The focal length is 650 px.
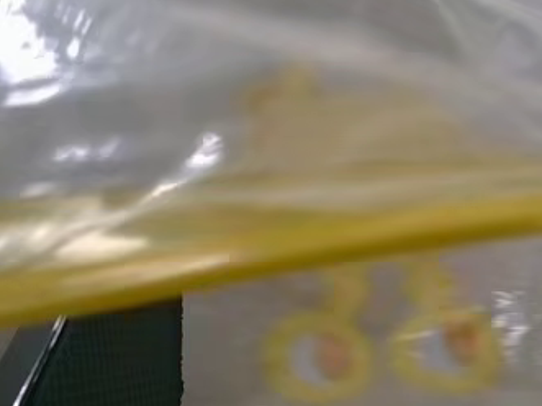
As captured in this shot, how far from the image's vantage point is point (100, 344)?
73 mm

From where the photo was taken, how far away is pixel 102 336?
7.3 centimetres

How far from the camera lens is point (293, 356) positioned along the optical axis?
0.432 ft

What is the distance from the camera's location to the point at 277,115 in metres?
0.13

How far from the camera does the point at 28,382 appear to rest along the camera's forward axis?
0.228 feet
